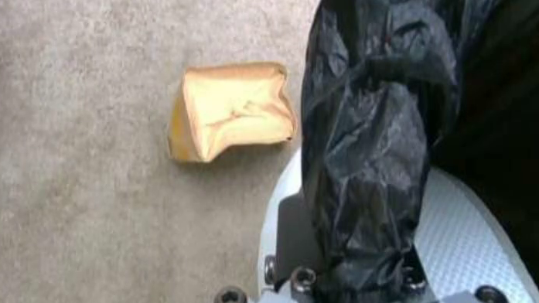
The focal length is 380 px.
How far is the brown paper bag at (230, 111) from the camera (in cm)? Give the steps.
Physical size ≈ 15.0 cm
Edges: (171, 117), (291, 105)
Size in pixels = √((291 - 171)² + (117 - 105)²) = 121 px
Distance from the camera = focal length · physical size / size in pixels = 380 · 15.0 / 121 = 47.1 cm
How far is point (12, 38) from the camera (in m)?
0.47
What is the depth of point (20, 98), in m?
0.46
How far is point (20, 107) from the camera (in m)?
0.45
